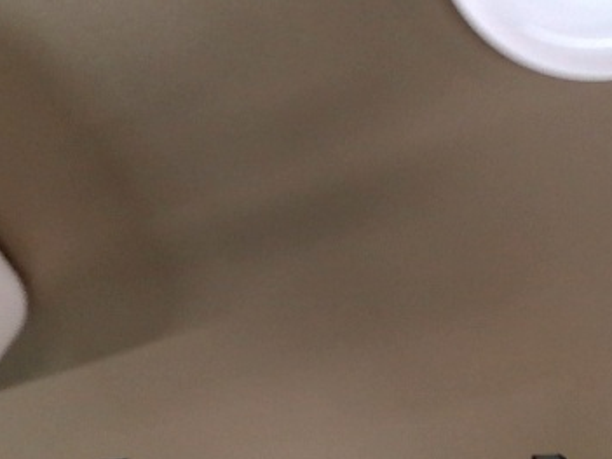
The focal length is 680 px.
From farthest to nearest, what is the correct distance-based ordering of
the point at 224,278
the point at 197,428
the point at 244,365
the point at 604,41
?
the point at 197,428 → the point at 244,365 → the point at 224,278 → the point at 604,41

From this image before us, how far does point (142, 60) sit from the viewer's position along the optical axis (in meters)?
0.417

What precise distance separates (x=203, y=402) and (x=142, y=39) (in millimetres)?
284

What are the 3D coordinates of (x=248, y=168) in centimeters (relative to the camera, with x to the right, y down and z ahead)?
(-3.6, -3.9, 43.9)

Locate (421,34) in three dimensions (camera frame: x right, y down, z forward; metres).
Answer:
(0.066, -0.111, 0.377)

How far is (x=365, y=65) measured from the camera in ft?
1.288

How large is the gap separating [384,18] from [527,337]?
241mm

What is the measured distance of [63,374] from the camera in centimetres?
55.7

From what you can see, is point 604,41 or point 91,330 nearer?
point 604,41

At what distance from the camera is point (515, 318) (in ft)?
1.504

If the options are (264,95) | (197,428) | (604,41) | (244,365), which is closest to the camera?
(604,41)

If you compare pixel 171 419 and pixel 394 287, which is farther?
pixel 171 419

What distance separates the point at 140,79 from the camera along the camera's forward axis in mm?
424

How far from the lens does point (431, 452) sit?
20.93 inches

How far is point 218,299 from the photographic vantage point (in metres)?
0.494

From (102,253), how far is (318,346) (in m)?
0.167

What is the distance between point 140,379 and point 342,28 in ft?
1.048

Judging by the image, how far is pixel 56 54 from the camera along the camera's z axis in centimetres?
42.5

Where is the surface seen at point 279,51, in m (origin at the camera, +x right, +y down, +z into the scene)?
(-0.015, -0.104, 0.398)

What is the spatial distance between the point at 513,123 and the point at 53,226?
1.046ft

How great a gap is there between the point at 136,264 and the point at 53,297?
0.077 metres

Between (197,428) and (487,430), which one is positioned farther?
(197,428)

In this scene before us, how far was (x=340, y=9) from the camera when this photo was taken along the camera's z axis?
1.246 ft
